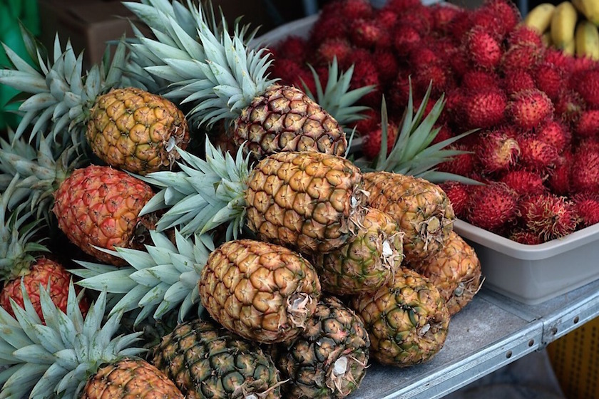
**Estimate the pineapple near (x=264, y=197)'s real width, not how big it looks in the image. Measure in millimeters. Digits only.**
85

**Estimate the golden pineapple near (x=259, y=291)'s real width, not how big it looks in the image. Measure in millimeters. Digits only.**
93

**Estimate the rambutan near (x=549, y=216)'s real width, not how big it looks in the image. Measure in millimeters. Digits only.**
56

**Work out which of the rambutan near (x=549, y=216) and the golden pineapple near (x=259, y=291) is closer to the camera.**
golden pineapple

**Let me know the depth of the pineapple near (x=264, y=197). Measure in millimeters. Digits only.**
1002

